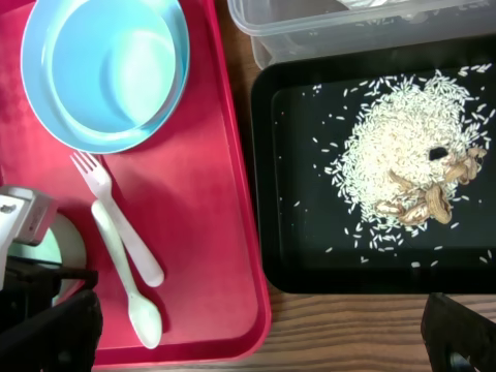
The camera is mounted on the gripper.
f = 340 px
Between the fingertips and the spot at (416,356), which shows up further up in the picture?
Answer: The fingertips are further up in the picture.
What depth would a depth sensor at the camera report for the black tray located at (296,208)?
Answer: From the lens, the black tray located at (296,208) is about 0.305 m away.
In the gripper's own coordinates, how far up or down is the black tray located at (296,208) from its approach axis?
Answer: For the arm to point straight at the black tray located at (296,208), its up/down shift in the gripper's frame is 0.075 m down.
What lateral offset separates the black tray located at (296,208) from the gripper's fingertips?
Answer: With respect to the gripper tips, the lateral displacement of the black tray located at (296,208) is 0.030 m right.
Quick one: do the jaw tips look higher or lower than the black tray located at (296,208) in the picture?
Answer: The jaw tips are lower in the picture.
